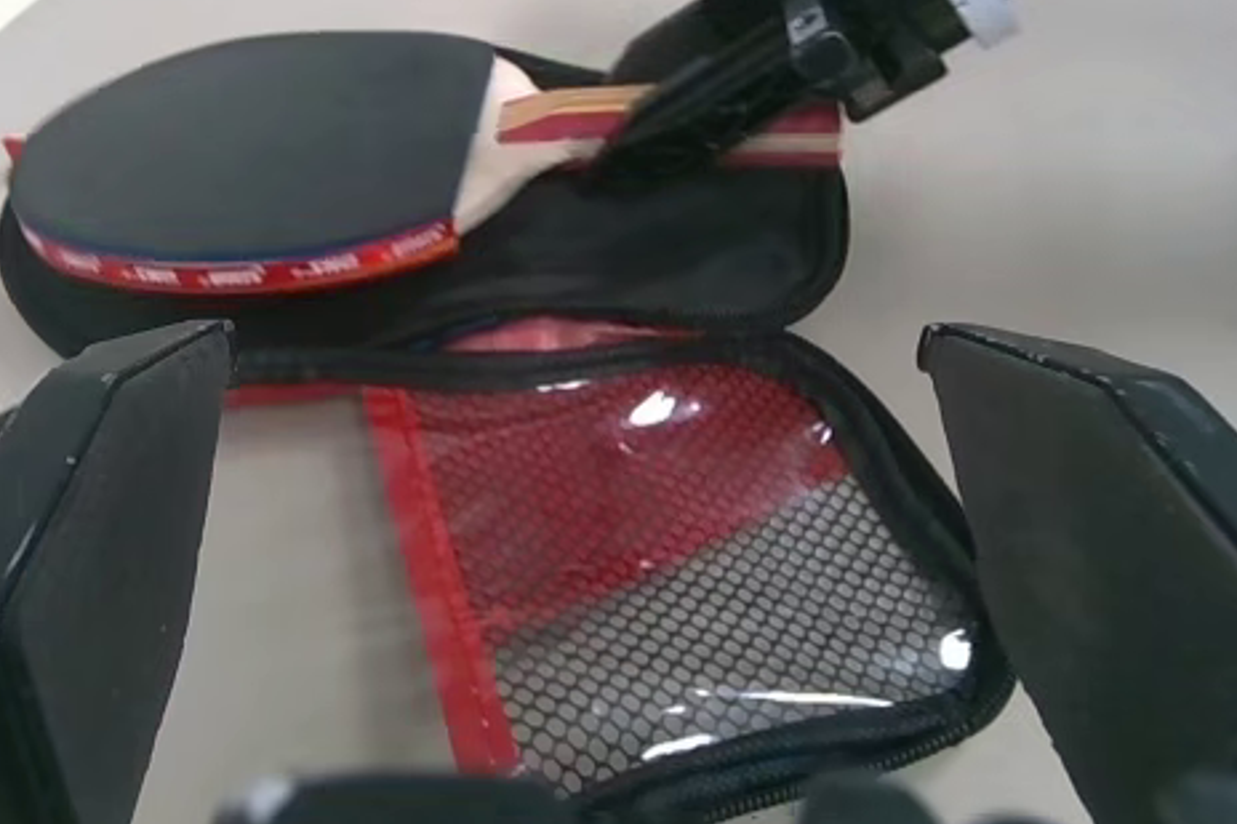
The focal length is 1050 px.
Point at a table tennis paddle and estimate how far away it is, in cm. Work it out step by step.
Position in the image: (446, 126)
Opposite edges: (13, 178), (598, 146)
Apparent size = sqrt((598 - 13)^2 + (178 - 146)^2) = 586 px
Real size ≈ 18.6 cm
Depth = focal length * real size / apparent size = 1050 * 18.6 / 586 = 33.3 cm
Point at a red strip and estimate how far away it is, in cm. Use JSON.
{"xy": [422, 246], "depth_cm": 28.7}
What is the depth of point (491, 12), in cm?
43.2
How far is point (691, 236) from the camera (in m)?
0.30
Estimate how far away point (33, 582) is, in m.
0.06
